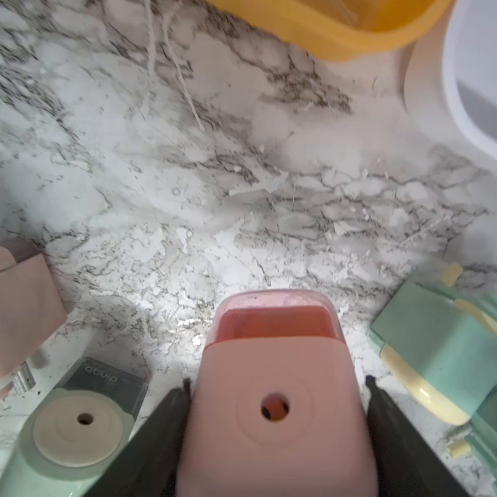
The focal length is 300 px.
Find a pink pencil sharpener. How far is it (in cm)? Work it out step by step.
Location: (276, 432)
Edge pixels: (193, 393), (359, 393)
Size in pixels = 359 − 193 = 166 px
True size ≈ 4.7 cm
Depth = focal length × true size ÷ size in pixels = 300 × 4.7 ÷ 166 = 8.5 cm
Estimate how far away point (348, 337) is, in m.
0.262
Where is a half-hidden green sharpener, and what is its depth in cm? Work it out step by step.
Location: (437, 331)
Edge pixels: (404, 386), (489, 294)
Size in pixels = √((489 − 404)² + (386 − 294)²) = 125 px
True size ≈ 8.2 cm
Depth = focal length × true size ÷ size in pixels = 300 × 8.2 ÷ 125 = 19.7 cm
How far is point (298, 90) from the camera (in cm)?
21.8
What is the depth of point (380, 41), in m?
0.154
